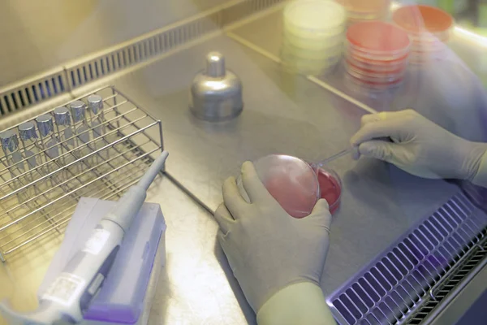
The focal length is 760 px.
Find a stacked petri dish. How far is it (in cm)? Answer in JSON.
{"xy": [376, 54], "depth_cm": 123.4}
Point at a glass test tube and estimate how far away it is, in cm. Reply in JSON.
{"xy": [49, 145], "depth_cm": 102.9}
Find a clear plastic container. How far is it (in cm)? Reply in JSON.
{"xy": [290, 183], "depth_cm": 100.9}
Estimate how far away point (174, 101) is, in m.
1.21
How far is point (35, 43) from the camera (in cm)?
110.8
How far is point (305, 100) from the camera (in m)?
1.24
